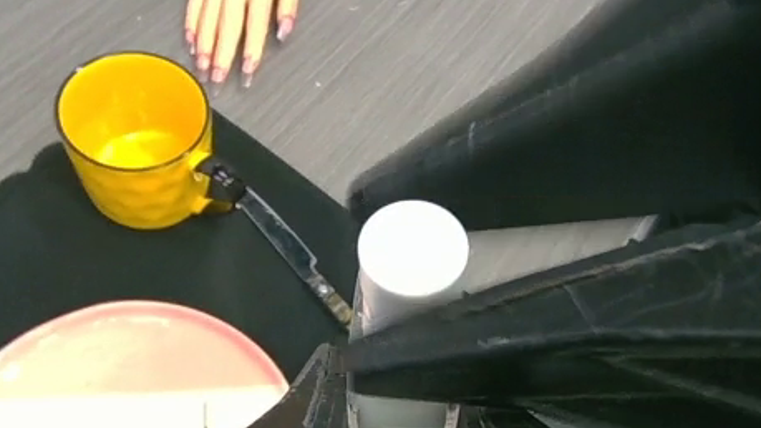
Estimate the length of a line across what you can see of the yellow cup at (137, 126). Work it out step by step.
True size ≈ 11.2 cm
Endpoints: (108, 55), (176, 222)
Size in pixels = √((176 - 108)² + (222 - 55)²) = 180 px
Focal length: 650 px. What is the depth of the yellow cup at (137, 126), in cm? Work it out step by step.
Depth = focal length × true size / size in pixels = 650 × 11.2 / 180 = 40.4 cm
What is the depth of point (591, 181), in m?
0.099
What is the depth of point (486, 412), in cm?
10.4
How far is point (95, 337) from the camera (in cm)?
40.5
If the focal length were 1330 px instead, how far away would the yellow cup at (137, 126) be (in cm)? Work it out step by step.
Depth = focal length × true size / size in pixels = 1330 × 11.2 / 180 = 82.8 cm
